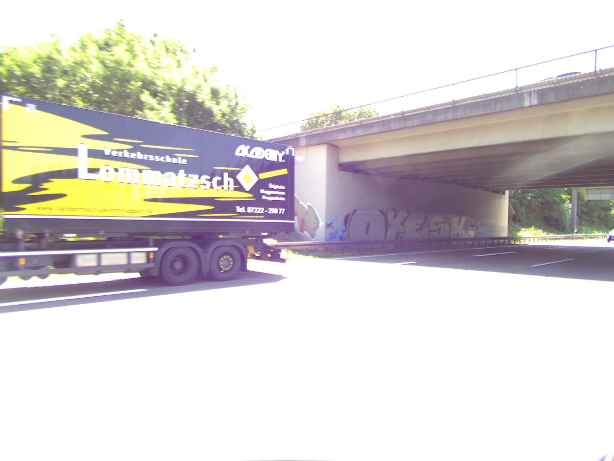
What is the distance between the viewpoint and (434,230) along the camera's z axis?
3087 centimetres

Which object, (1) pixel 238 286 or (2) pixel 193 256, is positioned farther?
(2) pixel 193 256

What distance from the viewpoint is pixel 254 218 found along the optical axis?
11.0 m

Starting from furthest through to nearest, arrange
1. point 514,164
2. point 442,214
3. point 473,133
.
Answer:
point 442,214 → point 514,164 → point 473,133

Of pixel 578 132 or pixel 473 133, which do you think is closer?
pixel 578 132

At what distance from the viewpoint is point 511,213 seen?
4832 centimetres

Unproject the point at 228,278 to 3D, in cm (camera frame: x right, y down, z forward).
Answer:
(-222, 131, 1070)

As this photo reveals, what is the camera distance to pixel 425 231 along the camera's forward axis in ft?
98.0

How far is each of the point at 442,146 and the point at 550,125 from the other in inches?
173

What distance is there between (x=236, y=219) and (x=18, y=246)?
5.03 metres

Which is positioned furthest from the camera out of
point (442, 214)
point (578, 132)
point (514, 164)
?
point (442, 214)

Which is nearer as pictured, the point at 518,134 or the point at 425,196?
the point at 518,134

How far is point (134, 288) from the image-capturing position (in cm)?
904

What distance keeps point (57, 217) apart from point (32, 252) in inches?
32.0

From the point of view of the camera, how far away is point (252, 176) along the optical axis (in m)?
11.0

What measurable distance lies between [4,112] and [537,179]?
36688 mm

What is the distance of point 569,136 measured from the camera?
17617 mm

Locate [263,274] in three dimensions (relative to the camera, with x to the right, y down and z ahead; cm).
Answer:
(-135, 131, 1176)

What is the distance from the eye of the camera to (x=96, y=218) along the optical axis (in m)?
8.20

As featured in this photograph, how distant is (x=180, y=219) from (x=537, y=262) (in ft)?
48.3

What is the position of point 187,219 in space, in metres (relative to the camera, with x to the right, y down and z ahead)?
(-3.07, -0.28, 9.59)

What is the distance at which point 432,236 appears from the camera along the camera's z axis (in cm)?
3060

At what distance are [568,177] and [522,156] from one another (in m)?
14.2
